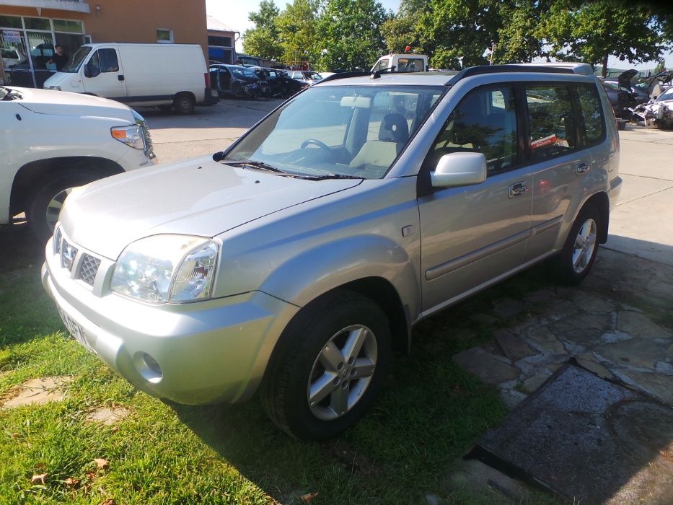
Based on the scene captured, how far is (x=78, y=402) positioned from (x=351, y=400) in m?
1.45

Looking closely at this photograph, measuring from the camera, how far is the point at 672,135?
15.8 metres

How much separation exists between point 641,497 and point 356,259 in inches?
63.1

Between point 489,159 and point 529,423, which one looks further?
point 489,159

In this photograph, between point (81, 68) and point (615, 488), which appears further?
point (81, 68)

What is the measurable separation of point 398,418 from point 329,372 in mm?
551

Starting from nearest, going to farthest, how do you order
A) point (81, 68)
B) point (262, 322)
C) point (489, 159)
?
point (262, 322), point (489, 159), point (81, 68)

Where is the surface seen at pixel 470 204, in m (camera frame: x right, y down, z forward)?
(0.77, -0.27, 2.99)

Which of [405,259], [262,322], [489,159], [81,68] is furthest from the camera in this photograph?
[81,68]

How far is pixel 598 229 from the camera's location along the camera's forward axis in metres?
4.51

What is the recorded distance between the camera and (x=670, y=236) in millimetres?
5891

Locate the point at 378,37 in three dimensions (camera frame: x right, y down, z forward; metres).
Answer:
(3.84, -19.77, 47.91)

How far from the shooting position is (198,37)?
22.3 m

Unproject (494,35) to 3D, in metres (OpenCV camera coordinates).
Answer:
(9.94, -13.65, 32.84)

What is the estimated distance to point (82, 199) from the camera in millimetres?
2865

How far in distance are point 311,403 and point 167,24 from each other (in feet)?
74.2

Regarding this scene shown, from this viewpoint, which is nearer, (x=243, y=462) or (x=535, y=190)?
(x=243, y=462)

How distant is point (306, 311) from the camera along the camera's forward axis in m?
2.27

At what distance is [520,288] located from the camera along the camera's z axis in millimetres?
4402

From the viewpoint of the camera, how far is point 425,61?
2245 centimetres

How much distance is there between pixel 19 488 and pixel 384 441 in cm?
162

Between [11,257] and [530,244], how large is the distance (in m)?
4.47

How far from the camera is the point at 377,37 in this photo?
4769cm
